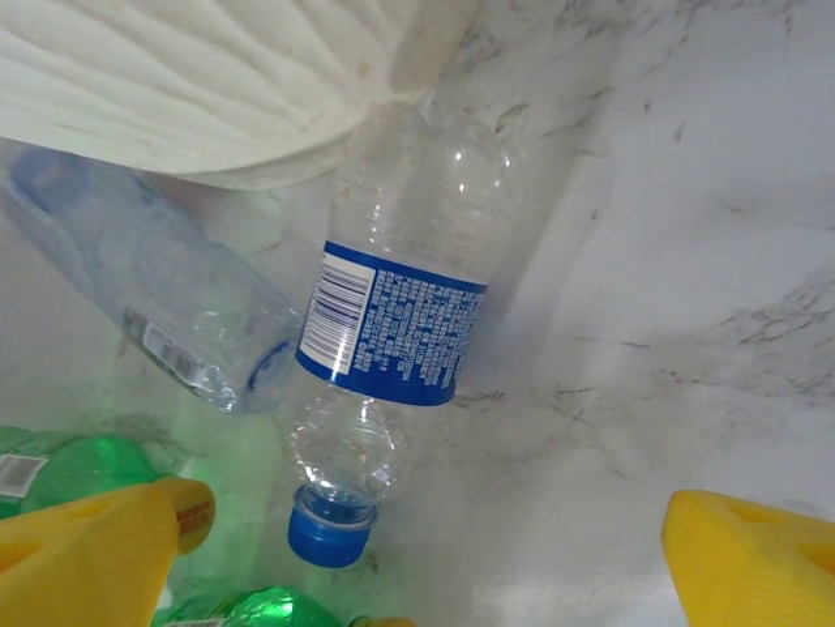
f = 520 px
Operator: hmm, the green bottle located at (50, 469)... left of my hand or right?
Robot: Left.
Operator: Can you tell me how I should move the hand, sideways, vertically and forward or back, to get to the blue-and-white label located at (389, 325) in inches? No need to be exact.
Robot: Travel 0 inches to the left, 0 inches up and 3 inches forward.
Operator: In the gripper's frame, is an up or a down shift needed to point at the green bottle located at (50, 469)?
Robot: In the gripper's own frame, the vertical direction toward the green bottle located at (50, 469) is down.
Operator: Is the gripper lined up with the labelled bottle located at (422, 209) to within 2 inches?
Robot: Yes
